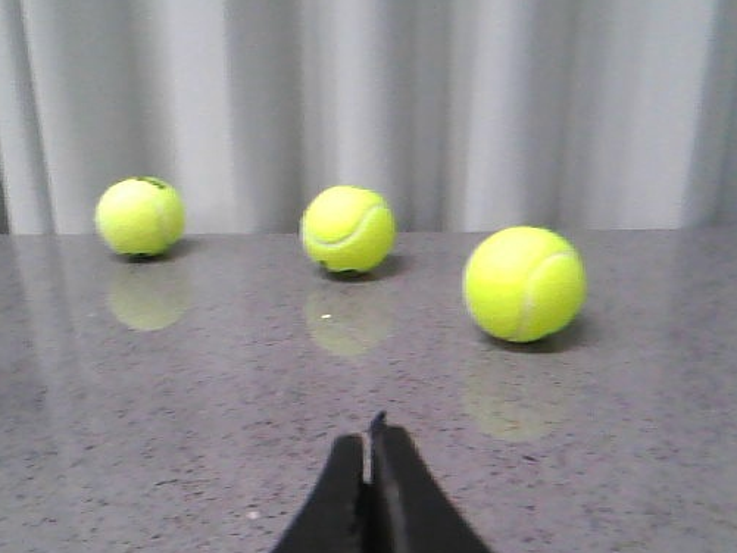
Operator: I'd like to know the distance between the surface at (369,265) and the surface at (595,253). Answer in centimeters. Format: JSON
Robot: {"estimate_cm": 18.9}
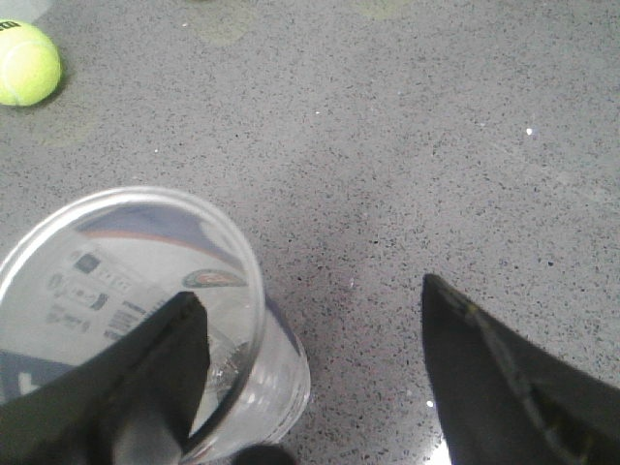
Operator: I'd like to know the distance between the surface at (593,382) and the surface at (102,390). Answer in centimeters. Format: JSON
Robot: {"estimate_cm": 7.7}
